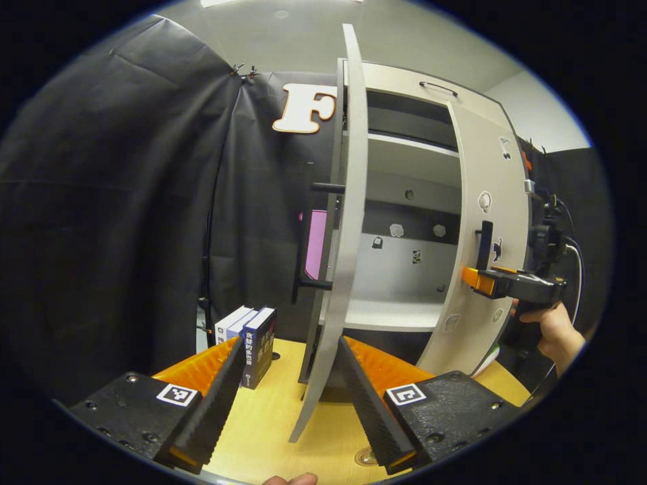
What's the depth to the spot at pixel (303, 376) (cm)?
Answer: About 44.7 cm.
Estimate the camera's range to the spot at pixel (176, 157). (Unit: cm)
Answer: About 47.3 cm.
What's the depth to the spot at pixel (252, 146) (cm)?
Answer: About 66.8 cm.
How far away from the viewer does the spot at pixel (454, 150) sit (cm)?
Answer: About 63.9 cm.
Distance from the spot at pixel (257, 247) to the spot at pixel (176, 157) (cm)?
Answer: About 43.1 cm.
